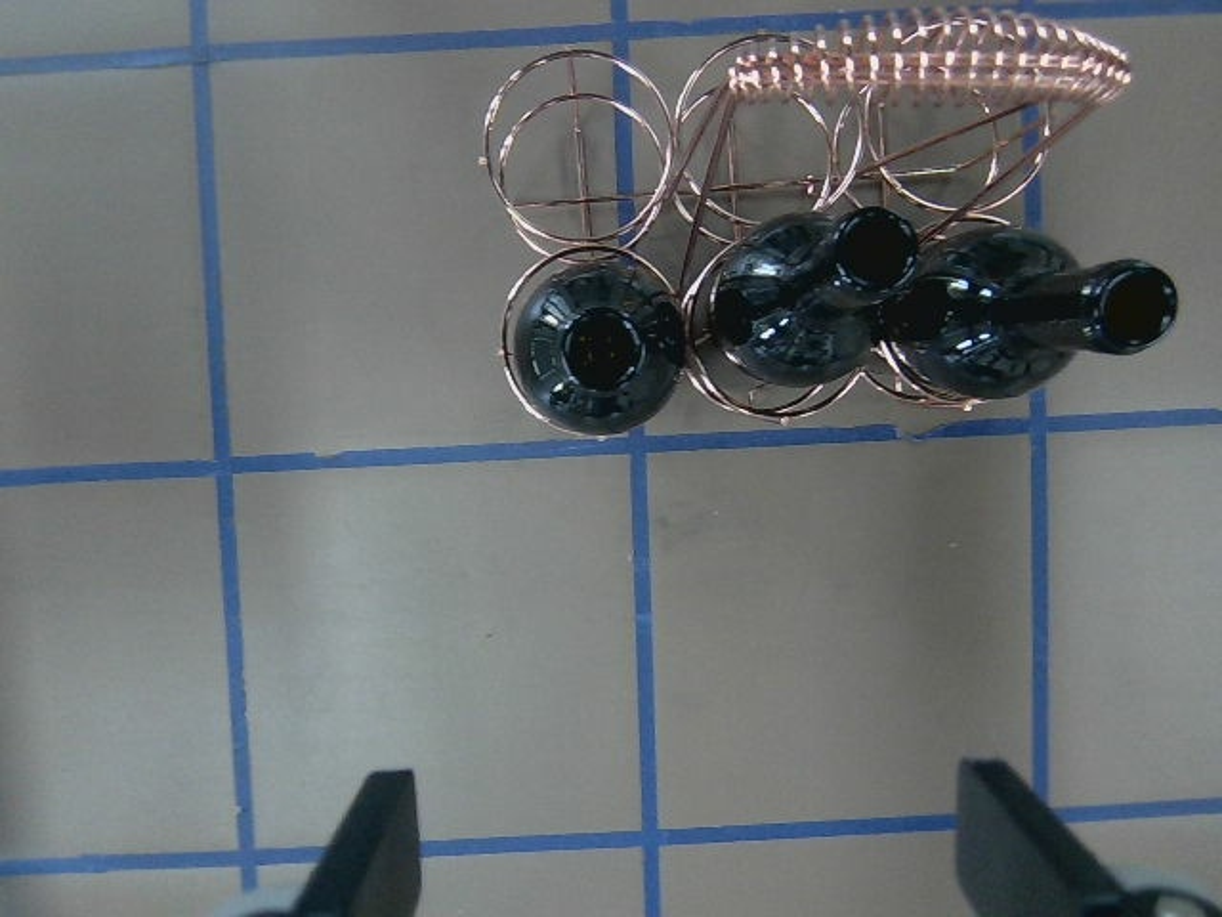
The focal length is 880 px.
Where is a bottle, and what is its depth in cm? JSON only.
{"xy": [799, 287], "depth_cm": 32.0}
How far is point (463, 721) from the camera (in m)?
0.530
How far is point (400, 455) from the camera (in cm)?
52.0
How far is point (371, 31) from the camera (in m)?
0.505
